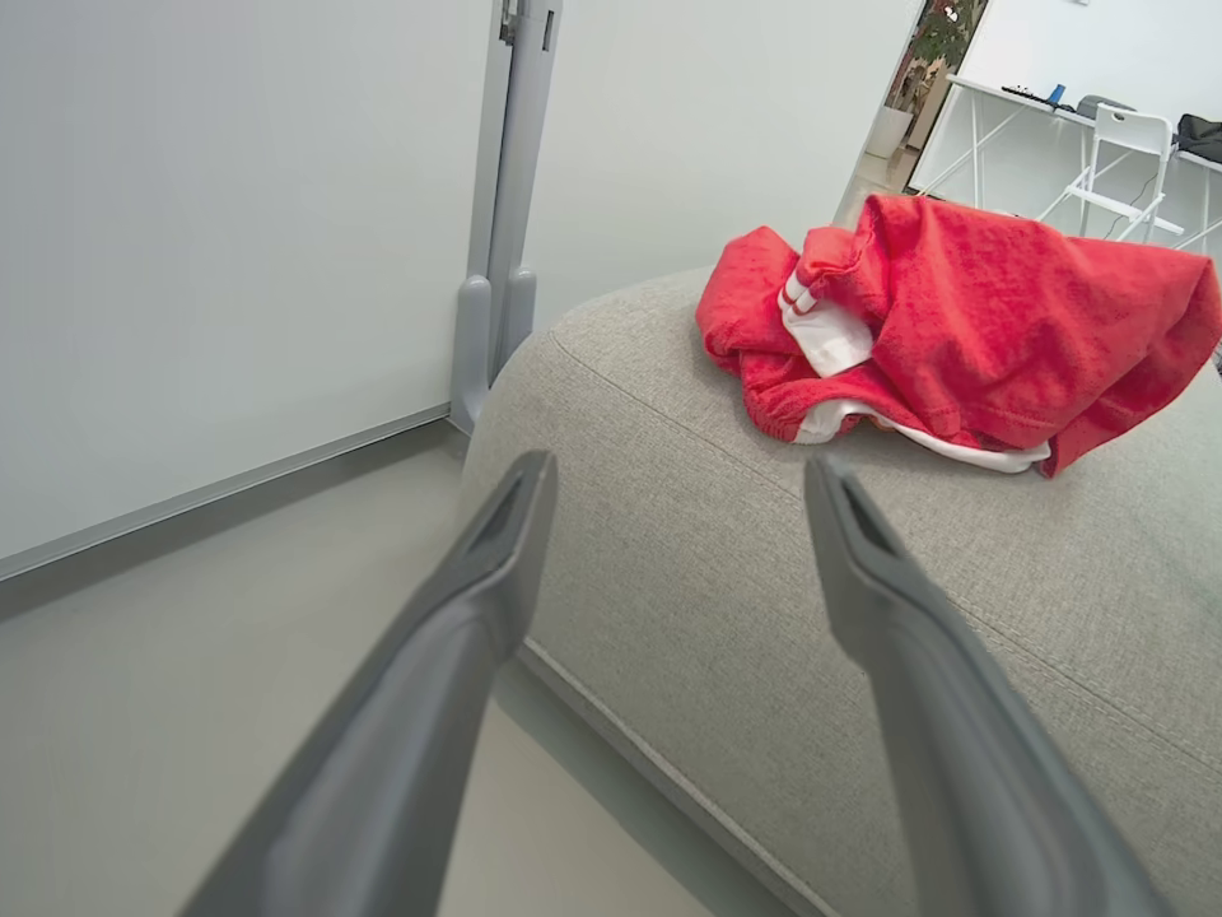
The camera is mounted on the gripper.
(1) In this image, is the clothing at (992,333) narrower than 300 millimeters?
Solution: yes
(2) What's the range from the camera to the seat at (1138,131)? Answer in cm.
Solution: 213 centimeters or so.
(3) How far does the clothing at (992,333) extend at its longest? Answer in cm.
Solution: About 27 centimeters.
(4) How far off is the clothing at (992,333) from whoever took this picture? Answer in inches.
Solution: 13 inches.
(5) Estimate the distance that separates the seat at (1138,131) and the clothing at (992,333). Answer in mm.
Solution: It comes to 2566 millimeters.
